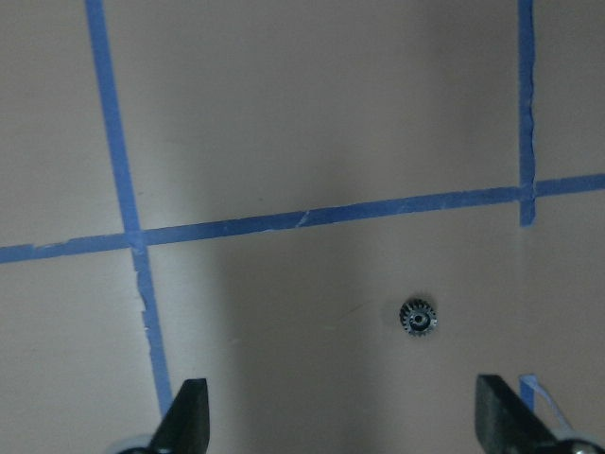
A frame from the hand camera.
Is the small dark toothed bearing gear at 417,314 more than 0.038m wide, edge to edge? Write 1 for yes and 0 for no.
0
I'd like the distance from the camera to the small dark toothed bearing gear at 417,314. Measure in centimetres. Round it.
Somewhere near 28cm.
